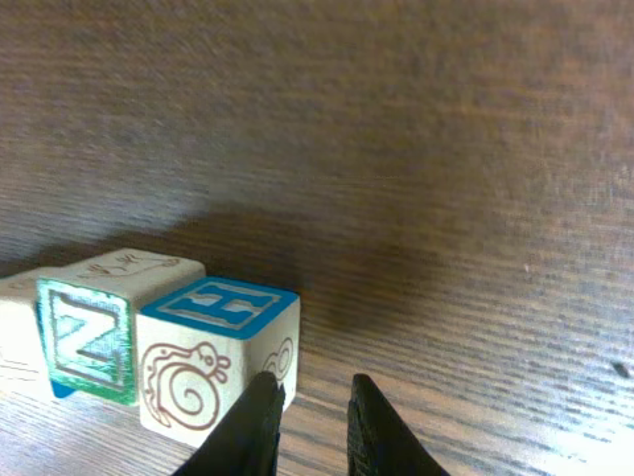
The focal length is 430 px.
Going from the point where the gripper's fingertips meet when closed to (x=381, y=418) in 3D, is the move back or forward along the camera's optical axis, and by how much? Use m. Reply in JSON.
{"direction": "back", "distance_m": 0.024}

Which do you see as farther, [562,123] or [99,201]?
[99,201]

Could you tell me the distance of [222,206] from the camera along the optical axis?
119mm

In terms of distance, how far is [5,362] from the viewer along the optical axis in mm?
112

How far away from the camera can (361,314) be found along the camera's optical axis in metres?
0.11

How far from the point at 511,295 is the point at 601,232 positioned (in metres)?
0.02

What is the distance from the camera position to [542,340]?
0.10m

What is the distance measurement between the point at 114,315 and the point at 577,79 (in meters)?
0.11

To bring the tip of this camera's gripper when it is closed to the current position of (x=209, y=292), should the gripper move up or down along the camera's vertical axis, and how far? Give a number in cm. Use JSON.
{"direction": "up", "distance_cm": 2.1}

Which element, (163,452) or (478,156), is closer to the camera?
(478,156)

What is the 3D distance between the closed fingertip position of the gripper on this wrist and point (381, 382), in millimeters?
26

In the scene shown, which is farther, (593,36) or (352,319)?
(352,319)

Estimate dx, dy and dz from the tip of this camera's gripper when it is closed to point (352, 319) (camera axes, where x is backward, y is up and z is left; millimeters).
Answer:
(-17, 13, -11)

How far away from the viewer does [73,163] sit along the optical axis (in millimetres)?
134

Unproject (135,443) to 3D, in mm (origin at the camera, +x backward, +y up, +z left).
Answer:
(-151, -73, 65)

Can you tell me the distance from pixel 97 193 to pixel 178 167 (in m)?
0.03

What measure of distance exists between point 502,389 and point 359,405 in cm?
4.5

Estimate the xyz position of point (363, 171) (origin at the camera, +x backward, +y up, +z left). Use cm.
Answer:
(-10.3, 1.6, -1.1)

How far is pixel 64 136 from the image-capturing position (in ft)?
0.44

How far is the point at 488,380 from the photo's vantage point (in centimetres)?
10.3

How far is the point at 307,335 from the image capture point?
0.386ft

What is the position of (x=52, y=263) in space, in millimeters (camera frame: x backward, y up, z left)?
(-147, -9, 92)

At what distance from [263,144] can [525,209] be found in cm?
6.4

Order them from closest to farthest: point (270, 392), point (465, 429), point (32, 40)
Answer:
1. point (270, 392)
2. point (465, 429)
3. point (32, 40)

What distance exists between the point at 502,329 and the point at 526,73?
0.06 metres

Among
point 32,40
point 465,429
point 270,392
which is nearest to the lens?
point 270,392

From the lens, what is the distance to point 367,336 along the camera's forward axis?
0.366 feet
